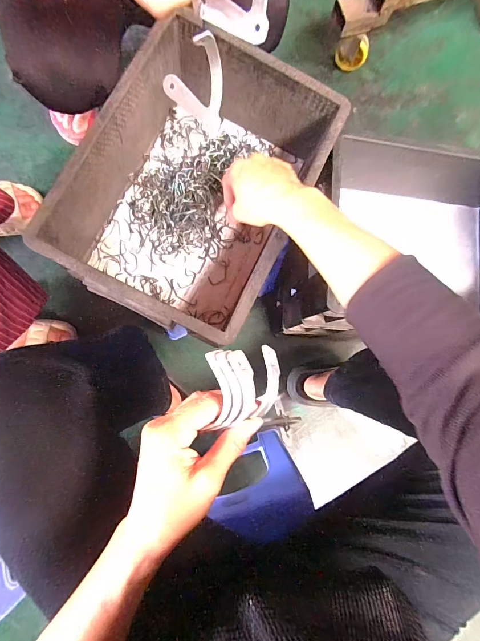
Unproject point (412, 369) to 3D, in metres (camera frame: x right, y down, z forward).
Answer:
(0.122, 0.035, 0.233)

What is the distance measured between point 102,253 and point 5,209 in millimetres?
316

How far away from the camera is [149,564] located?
20.7 centimetres

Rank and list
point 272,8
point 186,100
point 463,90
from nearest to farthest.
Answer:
point 186,100 → point 272,8 → point 463,90

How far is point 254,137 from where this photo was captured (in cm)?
50.4

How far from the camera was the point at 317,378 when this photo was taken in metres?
0.681

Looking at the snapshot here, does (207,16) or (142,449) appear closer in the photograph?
(142,449)

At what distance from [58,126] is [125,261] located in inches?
18.86

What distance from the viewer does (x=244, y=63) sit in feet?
1.349

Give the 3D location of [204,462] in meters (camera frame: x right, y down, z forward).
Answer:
(-0.025, 0.101, 0.224)

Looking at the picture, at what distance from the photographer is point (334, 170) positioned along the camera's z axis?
0.434 m

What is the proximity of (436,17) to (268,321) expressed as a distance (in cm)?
87.7

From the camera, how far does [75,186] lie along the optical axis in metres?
0.353

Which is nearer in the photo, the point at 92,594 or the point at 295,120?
the point at 92,594

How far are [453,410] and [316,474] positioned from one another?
58.2cm

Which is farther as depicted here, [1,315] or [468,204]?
[468,204]

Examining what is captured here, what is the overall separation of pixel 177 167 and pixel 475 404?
457mm

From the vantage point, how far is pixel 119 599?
0.201 meters

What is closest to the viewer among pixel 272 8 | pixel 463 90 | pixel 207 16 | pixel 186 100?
pixel 207 16

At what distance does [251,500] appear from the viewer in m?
0.451

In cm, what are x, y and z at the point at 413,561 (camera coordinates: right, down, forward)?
(17.6, 24.6, 32.4)

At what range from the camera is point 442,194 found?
571 millimetres

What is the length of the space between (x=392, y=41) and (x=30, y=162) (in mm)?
921
